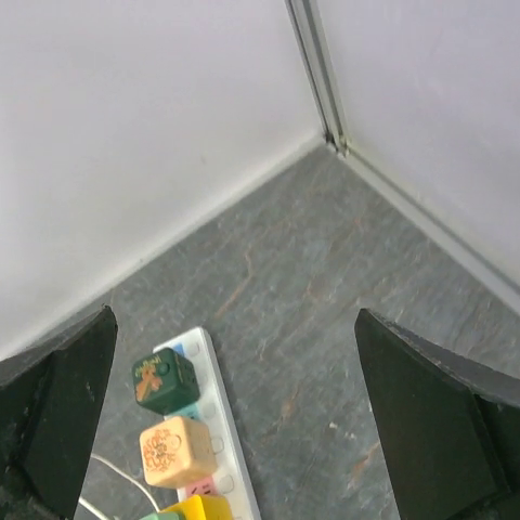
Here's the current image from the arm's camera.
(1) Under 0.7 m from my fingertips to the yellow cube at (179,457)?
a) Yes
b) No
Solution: a) Yes
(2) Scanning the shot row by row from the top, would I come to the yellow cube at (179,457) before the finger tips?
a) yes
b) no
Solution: b) no
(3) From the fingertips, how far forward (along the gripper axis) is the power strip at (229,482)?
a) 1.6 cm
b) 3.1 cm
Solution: b) 3.1 cm
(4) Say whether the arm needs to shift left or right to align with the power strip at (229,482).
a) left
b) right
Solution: a) left
